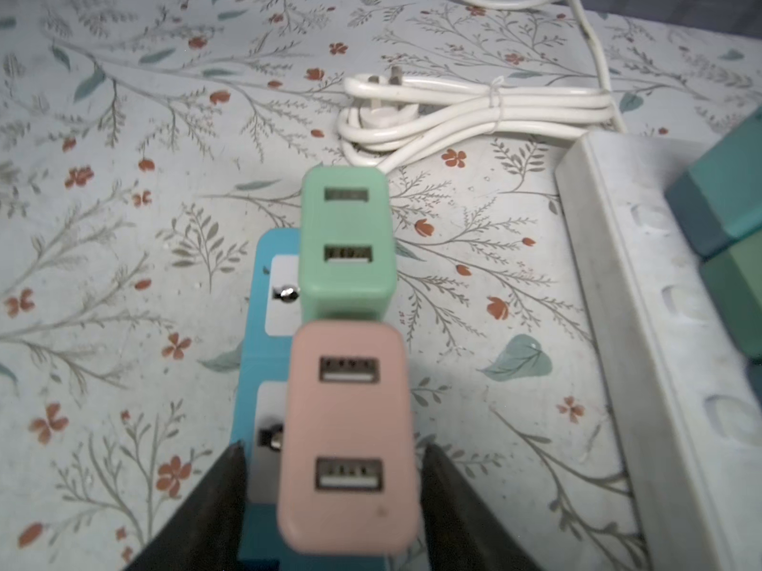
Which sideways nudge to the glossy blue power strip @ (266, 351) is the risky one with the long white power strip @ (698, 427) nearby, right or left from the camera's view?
right

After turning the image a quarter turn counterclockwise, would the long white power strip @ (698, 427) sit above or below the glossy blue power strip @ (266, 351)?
above

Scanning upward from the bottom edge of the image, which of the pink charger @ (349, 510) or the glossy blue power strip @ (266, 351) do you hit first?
the pink charger

